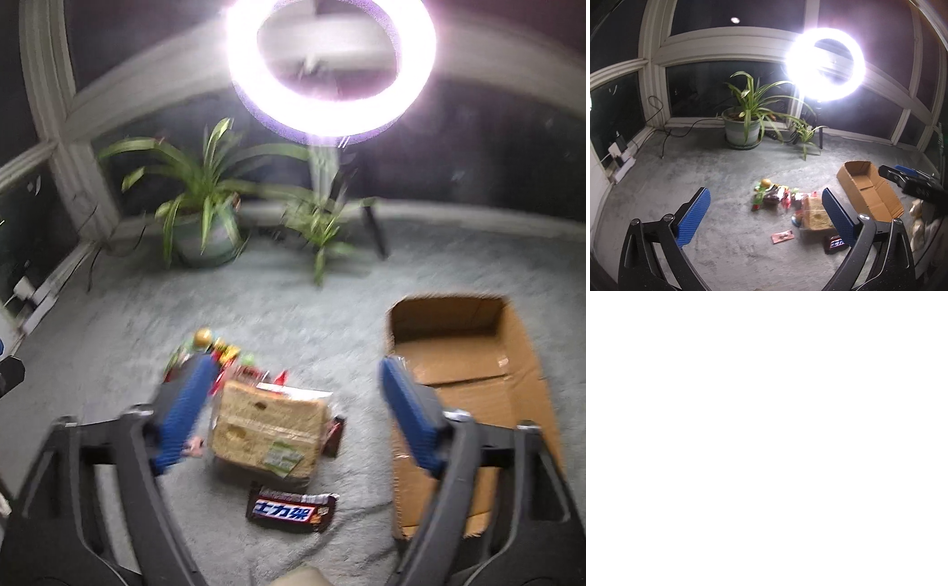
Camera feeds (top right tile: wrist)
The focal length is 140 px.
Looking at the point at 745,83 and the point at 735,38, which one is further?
the point at 745,83

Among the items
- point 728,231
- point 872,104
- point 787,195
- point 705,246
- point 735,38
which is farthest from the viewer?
point 872,104

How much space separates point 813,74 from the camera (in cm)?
39.9

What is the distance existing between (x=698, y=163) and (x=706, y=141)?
13.0 cm

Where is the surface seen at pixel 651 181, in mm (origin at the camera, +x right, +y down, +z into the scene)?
(-367, 107, 315)

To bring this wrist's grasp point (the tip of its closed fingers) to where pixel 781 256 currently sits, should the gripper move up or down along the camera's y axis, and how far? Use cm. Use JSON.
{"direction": "down", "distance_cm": 19.3}

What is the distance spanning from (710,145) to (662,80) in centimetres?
45.4

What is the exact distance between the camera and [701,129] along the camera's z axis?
60.0 centimetres

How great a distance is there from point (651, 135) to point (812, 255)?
79.5cm

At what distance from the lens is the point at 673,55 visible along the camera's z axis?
15.53 inches

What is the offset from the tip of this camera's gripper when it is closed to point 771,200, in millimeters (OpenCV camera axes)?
(12, 92, 188)

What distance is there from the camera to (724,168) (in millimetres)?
418

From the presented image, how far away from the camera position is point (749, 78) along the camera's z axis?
0.343m

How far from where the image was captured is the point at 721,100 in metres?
0.605

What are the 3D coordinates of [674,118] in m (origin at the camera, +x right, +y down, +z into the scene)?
(-0.514, -0.172, 0.632)

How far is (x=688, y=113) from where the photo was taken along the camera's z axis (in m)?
0.637

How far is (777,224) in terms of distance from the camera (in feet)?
0.953

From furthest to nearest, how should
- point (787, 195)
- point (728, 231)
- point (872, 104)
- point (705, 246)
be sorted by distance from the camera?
point (872, 104) → point (787, 195) → point (728, 231) → point (705, 246)

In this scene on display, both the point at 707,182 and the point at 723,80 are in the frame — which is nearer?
the point at 707,182

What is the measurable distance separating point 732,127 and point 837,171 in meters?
0.401

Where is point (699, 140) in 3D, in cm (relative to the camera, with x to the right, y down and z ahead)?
(-28.0, -3.6, 52.6)

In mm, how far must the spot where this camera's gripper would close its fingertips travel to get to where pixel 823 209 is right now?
225

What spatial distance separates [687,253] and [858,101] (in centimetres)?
93.8

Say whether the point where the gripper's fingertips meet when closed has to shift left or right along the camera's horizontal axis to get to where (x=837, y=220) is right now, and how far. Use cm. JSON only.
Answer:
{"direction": "right", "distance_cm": 5.1}

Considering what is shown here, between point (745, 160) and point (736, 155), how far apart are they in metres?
0.040

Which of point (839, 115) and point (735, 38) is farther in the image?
point (839, 115)

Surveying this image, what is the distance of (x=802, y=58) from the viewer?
0.353 meters
